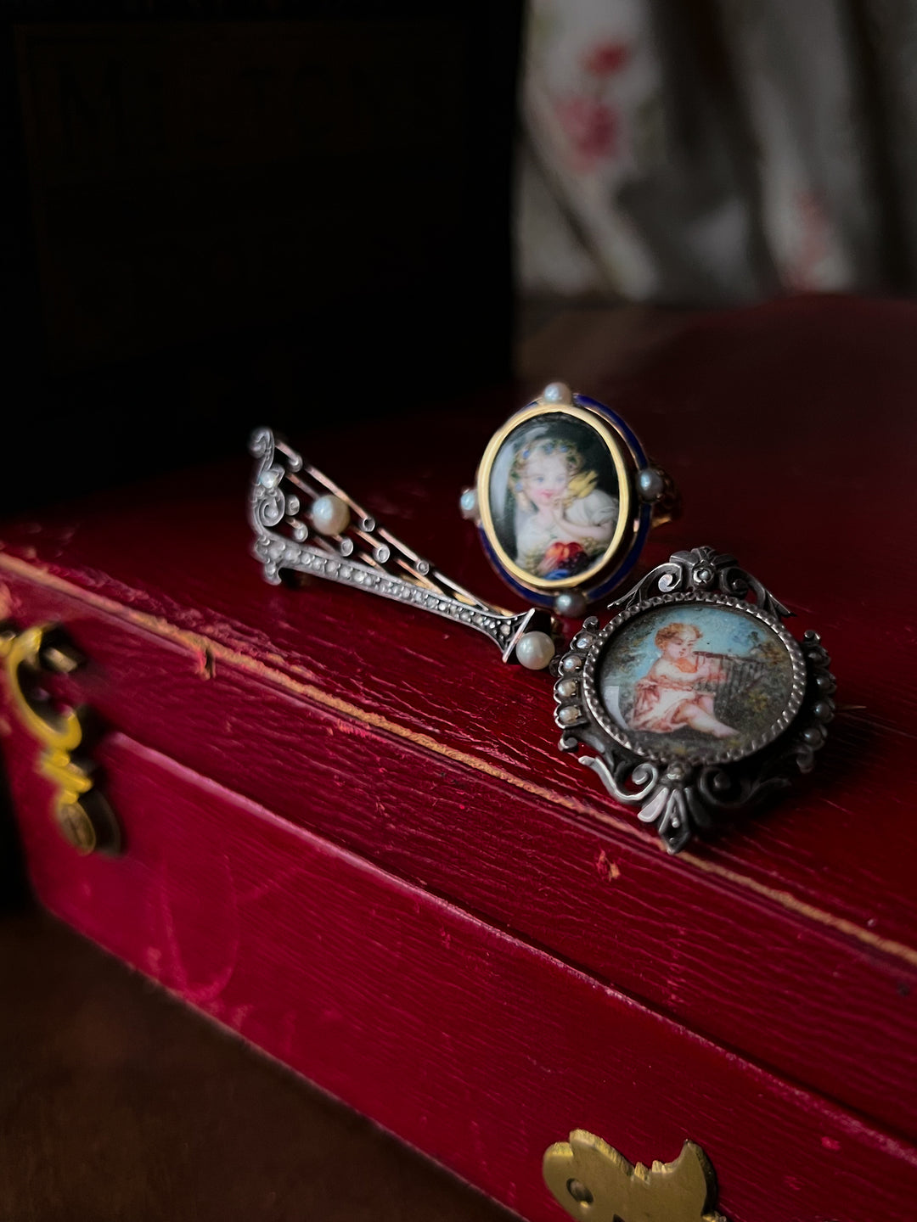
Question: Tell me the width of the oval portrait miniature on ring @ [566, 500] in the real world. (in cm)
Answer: roughly 2 cm

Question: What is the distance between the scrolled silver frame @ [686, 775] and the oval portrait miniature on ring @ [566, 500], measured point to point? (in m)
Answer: Straight line: 0.04 m.

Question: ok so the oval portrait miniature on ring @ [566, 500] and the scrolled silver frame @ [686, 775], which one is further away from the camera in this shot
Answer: the oval portrait miniature on ring

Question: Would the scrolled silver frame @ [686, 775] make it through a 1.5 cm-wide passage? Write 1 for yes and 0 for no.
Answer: 0

